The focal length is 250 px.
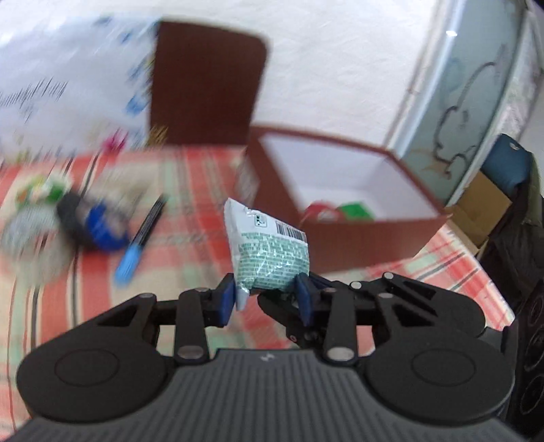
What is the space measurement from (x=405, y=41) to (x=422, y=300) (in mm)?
718

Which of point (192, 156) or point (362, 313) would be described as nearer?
point (362, 313)

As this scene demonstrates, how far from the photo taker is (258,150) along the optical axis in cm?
30.4

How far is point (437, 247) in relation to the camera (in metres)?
0.42

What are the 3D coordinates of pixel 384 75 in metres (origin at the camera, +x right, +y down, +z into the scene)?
(0.323, -0.393, 0.555)

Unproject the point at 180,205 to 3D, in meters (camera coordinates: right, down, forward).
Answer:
(-0.114, -0.020, 0.328)

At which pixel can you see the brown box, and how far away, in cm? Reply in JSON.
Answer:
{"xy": [374, 238], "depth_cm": 27.6}

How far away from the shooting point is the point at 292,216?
23.3 centimetres

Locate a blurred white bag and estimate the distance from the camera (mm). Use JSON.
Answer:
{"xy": [68, 85], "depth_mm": 278}

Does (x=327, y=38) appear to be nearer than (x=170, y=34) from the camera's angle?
No

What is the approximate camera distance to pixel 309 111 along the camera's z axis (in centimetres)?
55.6

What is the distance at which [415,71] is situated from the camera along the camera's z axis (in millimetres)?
576

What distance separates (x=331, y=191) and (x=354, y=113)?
0.30 metres

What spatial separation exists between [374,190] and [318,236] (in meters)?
0.31

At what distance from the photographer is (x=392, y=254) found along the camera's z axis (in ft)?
1.11

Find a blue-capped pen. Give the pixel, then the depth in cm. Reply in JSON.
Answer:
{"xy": [143, 238], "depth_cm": 25.4}

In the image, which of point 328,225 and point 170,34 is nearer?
point 328,225

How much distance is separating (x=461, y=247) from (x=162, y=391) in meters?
0.61

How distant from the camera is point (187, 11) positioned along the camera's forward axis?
12.00 inches

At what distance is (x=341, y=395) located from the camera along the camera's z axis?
4.5 cm
